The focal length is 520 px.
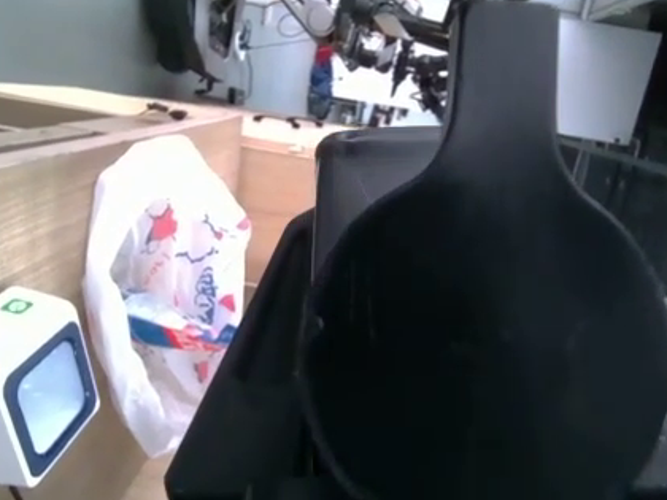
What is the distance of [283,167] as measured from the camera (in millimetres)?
981

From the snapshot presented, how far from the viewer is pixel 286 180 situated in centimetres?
98.6

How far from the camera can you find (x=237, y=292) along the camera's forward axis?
0.618 metres

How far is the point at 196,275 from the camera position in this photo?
1.979 ft

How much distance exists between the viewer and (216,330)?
600 mm

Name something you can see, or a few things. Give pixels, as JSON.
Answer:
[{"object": "pack", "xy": [178, 330]}]

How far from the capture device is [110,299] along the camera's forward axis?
479 millimetres

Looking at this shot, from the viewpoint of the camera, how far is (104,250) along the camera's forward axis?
476mm
